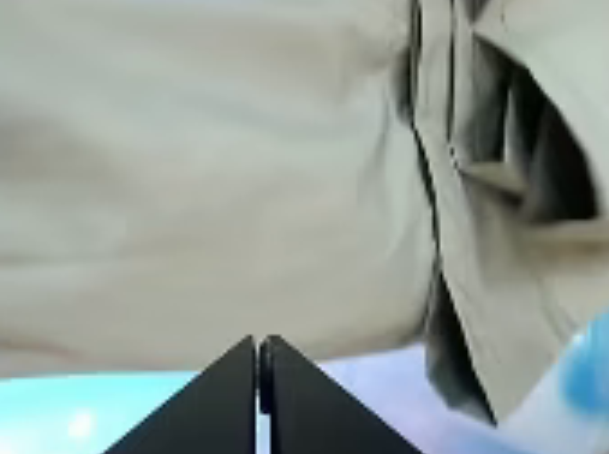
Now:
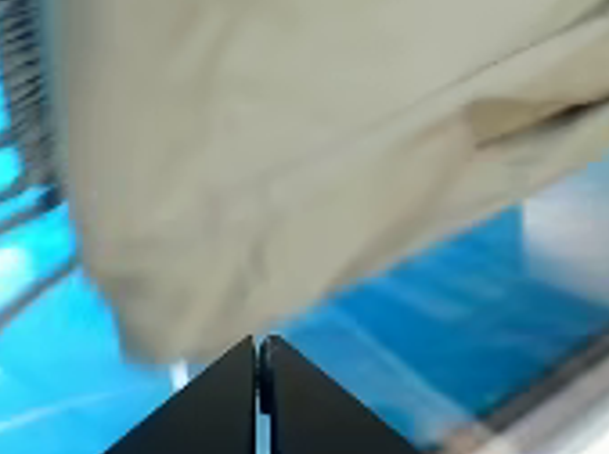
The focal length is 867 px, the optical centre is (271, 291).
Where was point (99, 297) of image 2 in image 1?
hidden
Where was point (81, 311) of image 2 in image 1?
hidden
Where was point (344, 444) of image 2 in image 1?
on the gripper
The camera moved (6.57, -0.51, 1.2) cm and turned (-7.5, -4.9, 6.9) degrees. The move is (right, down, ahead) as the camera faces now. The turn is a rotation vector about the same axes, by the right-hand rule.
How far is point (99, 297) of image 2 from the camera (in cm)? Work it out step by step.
In image 1: hidden, so can't triangulate
Depth ≈ 31.5 cm
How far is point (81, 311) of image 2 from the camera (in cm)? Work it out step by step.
In image 1: hidden, so can't triangulate
Depth ≈ 31.3 cm
